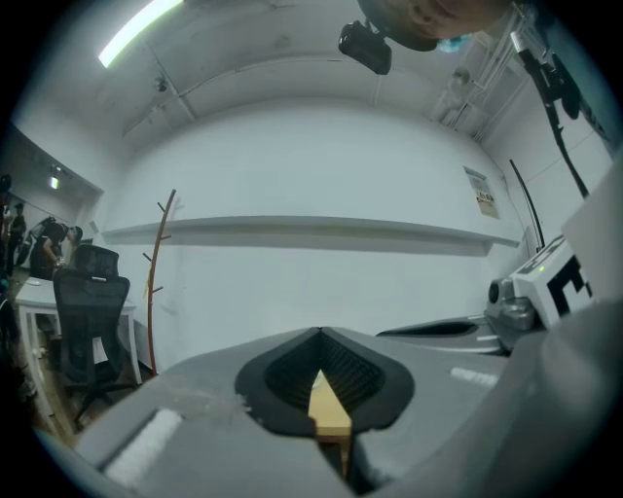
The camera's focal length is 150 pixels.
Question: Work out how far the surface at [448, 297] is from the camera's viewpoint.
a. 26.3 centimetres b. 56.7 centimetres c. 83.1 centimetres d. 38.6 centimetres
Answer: c

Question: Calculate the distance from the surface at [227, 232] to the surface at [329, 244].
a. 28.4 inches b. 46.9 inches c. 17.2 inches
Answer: a

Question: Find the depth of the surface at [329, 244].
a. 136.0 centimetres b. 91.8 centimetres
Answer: b

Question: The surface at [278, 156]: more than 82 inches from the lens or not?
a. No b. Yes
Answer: a

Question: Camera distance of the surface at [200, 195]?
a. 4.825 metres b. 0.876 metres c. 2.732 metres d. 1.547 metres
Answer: b

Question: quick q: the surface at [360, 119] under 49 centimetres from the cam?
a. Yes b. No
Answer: b

